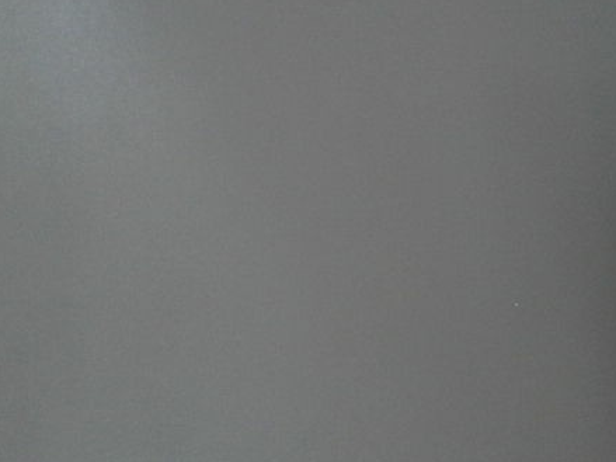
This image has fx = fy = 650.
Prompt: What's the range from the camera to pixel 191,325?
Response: 0.420 metres

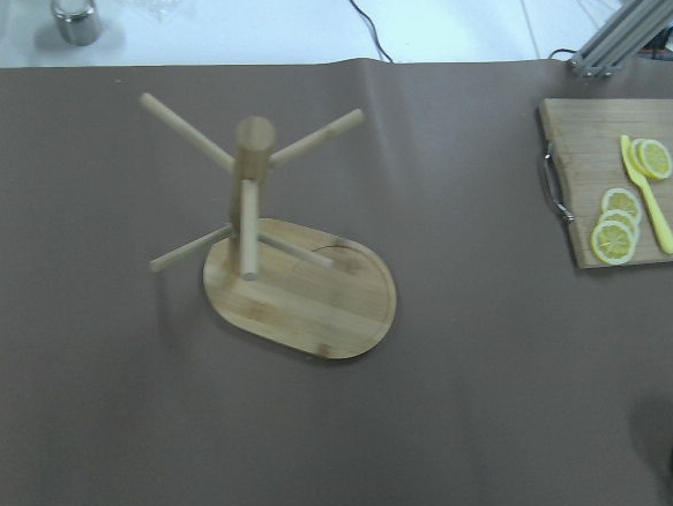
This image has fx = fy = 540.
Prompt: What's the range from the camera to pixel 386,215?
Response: 0.656 metres

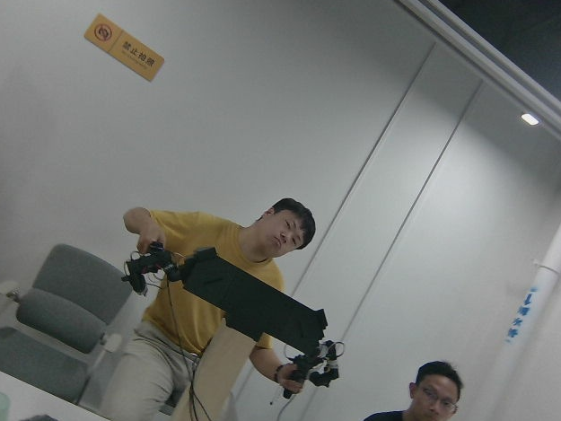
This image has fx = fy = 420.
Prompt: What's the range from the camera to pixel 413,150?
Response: 2.702 metres

